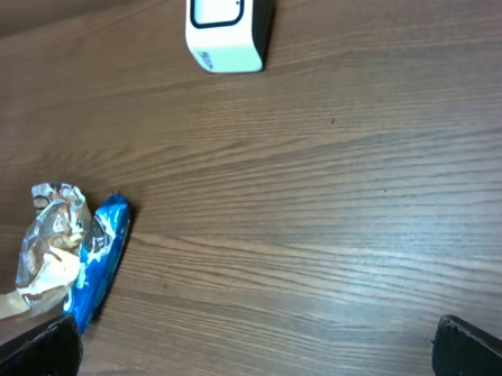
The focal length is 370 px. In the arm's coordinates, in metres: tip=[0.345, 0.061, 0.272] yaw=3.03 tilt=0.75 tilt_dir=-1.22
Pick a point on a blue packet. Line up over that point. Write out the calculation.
Blue packet: pixel (101, 258)
Spot straight below the gripper: (369, 297)
Error right in the image ≈ -0.319 m
Error up in the image ≈ 0.041 m
Image right, in the arm's axes = (cos(yaw), sin(yaw)) = (cos(3.03), sin(3.03)) = (-0.994, 0.111)
Image up, in the arm's axes = (-sin(yaw), cos(yaw)) = (-0.111, -0.994)
Move = error right × image right + error up × image up = -0.319 × (-0.994, 0.111) + 0.041 × (-0.111, -0.994) = (0.313, -0.076) m
Goal = tip + move = (0.345, 0.061) + (0.313, -0.076) = (0.658, -0.015) m
Distance to move = √(0.313² + (-0.076)²) = 0.322 m
Lined up before the move (within 0.02 m)? 0.322 ≥ 0.02, so no
